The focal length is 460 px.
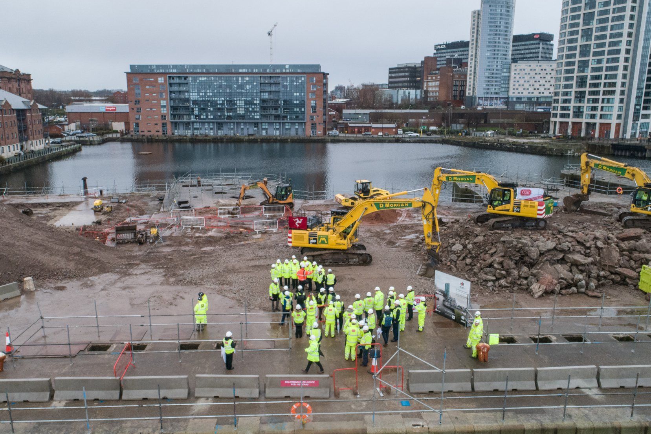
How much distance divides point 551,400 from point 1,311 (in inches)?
780

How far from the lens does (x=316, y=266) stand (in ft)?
63.7

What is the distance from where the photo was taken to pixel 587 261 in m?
20.4

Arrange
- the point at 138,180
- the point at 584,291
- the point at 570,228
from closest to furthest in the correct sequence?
the point at 584,291 < the point at 570,228 < the point at 138,180

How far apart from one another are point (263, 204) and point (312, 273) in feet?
65.0

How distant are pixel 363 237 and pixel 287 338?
1460 centimetres

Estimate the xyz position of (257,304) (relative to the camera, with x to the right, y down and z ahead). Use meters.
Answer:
(-2.80, 3.58, 18.99)

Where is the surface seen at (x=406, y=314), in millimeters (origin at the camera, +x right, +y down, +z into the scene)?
(2896, 3523, 16787)

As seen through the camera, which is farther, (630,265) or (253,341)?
(630,265)

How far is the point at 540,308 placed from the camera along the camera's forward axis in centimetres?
1835

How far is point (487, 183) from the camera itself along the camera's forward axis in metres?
26.2

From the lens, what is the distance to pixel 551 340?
1594 cm

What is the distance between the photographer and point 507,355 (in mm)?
14859

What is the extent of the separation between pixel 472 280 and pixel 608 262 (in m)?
5.99

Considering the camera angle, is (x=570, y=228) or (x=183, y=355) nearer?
(x=183, y=355)

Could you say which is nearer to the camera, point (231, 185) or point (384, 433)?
point (384, 433)

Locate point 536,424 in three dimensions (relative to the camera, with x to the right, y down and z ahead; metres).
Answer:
(5.24, 5.15, 11.64)

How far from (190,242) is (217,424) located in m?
18.3

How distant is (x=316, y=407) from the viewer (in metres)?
12.1

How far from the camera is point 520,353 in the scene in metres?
15.0

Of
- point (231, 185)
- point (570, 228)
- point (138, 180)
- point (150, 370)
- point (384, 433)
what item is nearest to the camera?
point (384, 433)

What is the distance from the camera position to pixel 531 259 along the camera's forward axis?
20.7 metres

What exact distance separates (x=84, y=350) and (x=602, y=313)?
735 inches
